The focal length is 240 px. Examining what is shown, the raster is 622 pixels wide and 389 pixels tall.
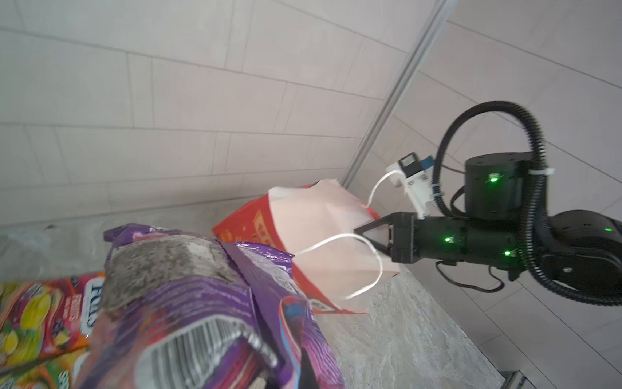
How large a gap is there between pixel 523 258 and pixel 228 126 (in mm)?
593

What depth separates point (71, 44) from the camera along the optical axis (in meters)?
0.378

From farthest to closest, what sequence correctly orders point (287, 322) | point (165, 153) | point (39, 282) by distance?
point (165, 153), point (39, 282), point (287, 322)

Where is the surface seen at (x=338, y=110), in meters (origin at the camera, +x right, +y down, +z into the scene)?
(0.079, -0.237, 0.775)

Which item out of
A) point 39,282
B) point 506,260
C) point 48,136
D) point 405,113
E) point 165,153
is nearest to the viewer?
point 506,260

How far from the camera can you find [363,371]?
1.628 ft

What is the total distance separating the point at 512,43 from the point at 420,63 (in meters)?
0.210

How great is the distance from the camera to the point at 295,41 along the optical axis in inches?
22.62

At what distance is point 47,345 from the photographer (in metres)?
0.308

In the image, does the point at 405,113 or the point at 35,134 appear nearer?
the point at 35,134

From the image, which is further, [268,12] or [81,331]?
[268,12]

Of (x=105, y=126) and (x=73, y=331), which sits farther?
(x=105, y=126)

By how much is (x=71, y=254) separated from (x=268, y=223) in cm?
41.6

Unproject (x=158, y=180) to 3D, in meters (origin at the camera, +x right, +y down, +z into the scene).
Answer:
(-0.389, -0.032, 0.593)

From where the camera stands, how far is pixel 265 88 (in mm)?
601

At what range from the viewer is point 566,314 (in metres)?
0.592

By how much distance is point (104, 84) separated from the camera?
0.429m

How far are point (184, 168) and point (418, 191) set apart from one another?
1.792 feet

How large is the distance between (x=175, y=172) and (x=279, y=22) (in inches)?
16.00

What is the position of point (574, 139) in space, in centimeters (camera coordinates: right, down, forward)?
(54.8, -10.5, 57.4)

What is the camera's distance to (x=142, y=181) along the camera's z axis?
22.53 inches

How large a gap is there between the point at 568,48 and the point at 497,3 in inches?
7.27

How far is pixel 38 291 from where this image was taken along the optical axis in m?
0.346
